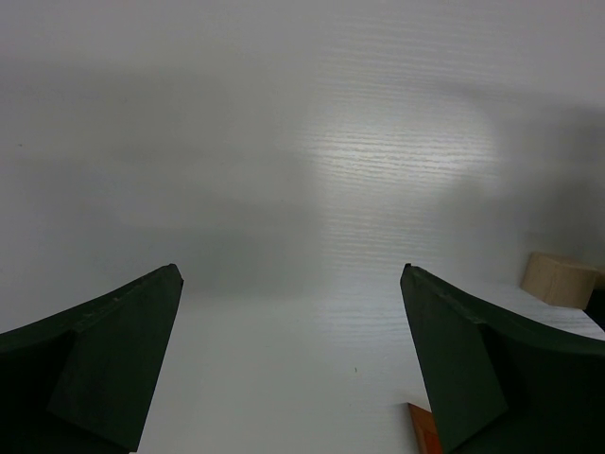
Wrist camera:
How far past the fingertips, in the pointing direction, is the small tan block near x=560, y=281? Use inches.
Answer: 1.8 in forward.
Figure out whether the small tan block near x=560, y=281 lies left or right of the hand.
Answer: Right!
